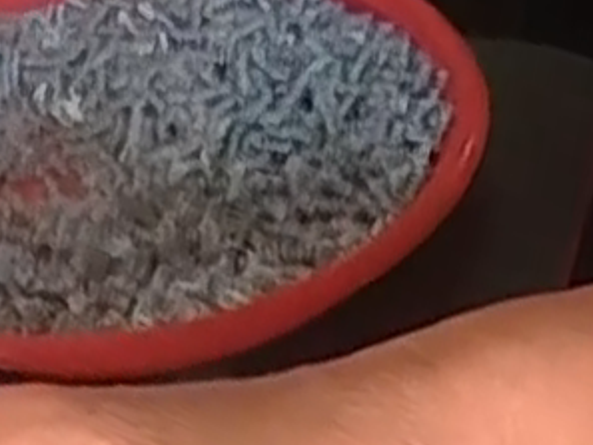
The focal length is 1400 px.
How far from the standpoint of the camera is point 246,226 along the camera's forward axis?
17.77 inches

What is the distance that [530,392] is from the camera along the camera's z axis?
0.272 meters

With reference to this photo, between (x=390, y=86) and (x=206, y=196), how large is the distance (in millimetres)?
78

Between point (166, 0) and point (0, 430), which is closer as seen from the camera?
point (0, 430)

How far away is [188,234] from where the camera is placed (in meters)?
0.447

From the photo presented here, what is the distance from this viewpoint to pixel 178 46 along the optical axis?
0.510 metres

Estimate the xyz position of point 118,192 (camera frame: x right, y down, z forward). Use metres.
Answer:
(-0.059, -0.010, 0.466)

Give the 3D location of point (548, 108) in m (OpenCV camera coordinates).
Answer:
(0.097, -0.044, 0.536)

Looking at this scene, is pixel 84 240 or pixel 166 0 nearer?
pixel 84 240

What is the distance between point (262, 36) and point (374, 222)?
3.71 inches

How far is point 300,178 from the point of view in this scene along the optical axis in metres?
0.465

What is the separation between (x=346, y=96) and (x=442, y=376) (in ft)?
0.752

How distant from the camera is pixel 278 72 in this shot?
1.614 ft

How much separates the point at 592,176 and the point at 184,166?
175mm

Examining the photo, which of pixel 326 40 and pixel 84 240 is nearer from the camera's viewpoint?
pixel 84 240

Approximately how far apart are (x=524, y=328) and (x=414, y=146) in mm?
187

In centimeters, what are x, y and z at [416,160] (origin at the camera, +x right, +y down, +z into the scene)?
(3.9, -2.0, 46.1)

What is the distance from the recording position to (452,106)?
474mm

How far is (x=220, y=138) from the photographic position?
1.566 feet

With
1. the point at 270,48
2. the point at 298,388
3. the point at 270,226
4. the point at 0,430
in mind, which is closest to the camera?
the point at 0,430

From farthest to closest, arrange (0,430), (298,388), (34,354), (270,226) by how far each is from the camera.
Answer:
(270,226) > (34,354) > (298,388) > (0,430)

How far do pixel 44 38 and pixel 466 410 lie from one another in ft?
1.085

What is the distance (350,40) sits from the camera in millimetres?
503
